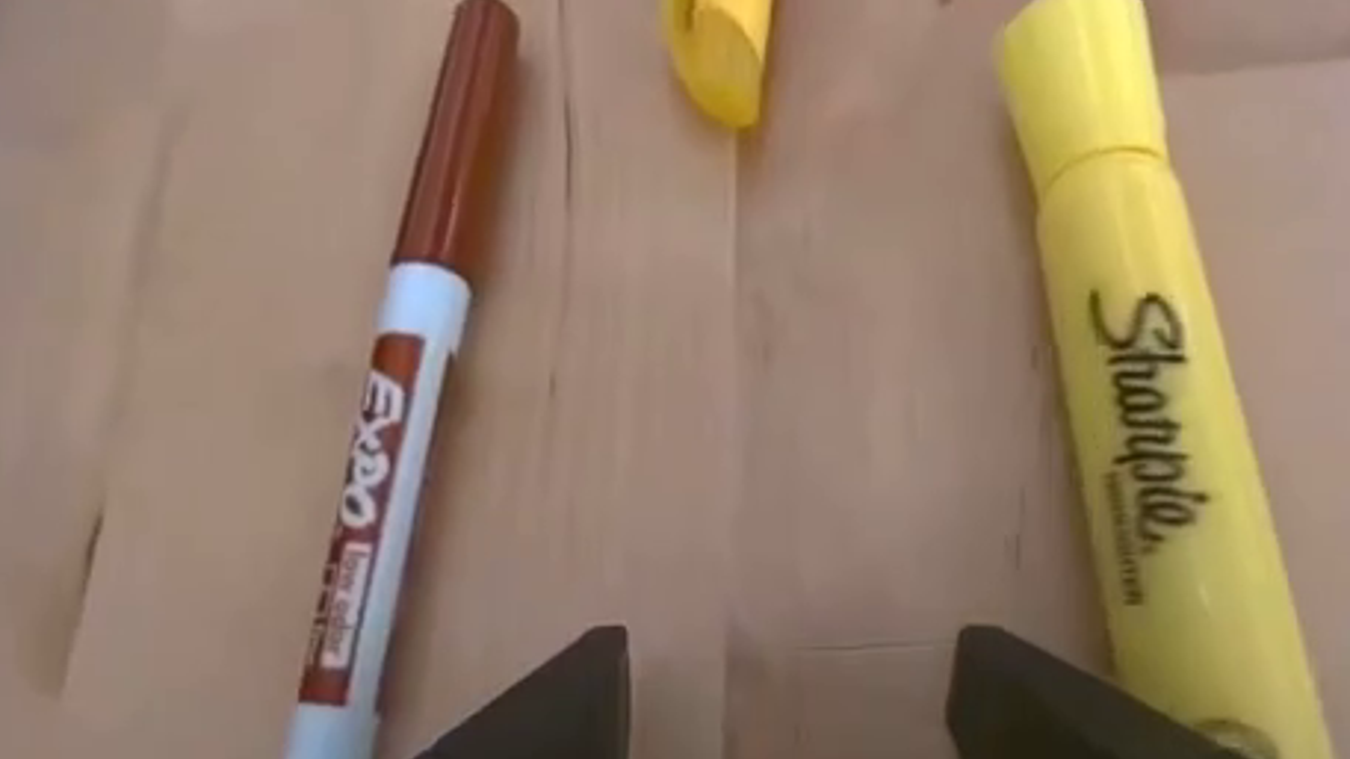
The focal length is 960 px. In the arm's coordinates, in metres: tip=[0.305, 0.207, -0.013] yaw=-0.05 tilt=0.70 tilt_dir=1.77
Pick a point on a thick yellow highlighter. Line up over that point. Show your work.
Thick yellow highlighter: at (1159, 411)
Spot straight below the gripper: (807, 669)
Error right in the picture ≈ 0.037 m
Error up in the picture ≈ 0.023 m
Picture right, in the arm's axes = (cos(yaw), sin(yaw)) = (cos(-0.05), sin(-0.05)) = (0.999, -0.050)
Picture up, in the arm's axes = (-sin(yaw), cos(yaw)) = (0.050, 0.999)
Move = error right * picture right + error up * picture up = 0.037 * (0.999, -0.050) + 0.023 * (0.050, 0.999) = (0.038, 0.021) m
New position = tip + move = (0.305, 0.207) + (0.038, 0.021) = (0.343, 0.228) m
Distance to move = sqrt(0.038^2 + 0.021^2) = 0.043 m
Lined up to begin with (within 0.02 m)? 0.043 >= 0.02, so no
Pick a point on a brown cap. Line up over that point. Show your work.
Brown cap: at (459, 140)
Spot straight below the gripper: (807, 669)
Error right in the picture ≈ -0.046 m
Error up in the picture ≈ 0.074 m
Picture right, in the arm's axes = (cos(yaw), sin(yaw)) = (cos(-0.05), sin(-0.05)) = (0.999, -0.050)
Picture up, in the arm's axes = (-sin(yaw), cos(yaw)) = (0.050, 0.999)
Move = error right * picture right + error up * picture up = -0.046 * (0.999, -0.050) + 0.074 * (0.050, 0.999) = (-0.042, 0.076) m
New position = tip + move = (0.305, 0.207) + (-0.042, 0.076) = (0.263, 0.283) m
Distance to move = sqrt((-0.042)^2 + 0.076^2) = 0.087 m
Lined up to begin with (within 0.02 m)? 0.087 >= 0.02, so no
